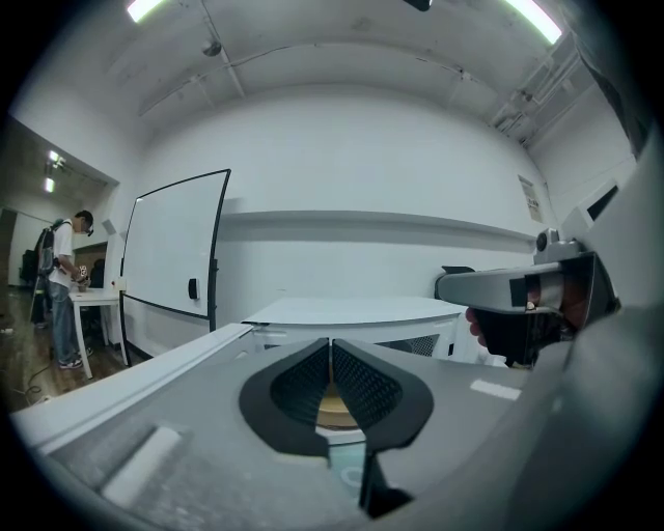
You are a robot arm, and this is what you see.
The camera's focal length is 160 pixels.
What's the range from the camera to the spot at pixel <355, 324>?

20.8 centimetres

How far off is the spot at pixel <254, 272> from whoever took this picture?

104.0 centimetres

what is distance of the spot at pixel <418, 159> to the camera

99.7 centimetres

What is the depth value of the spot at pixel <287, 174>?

98.3 centimetres

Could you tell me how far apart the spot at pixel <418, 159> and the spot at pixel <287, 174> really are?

100.0 centimetres

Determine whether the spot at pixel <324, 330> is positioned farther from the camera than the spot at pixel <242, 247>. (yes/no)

No

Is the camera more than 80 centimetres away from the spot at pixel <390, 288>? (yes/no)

Yes

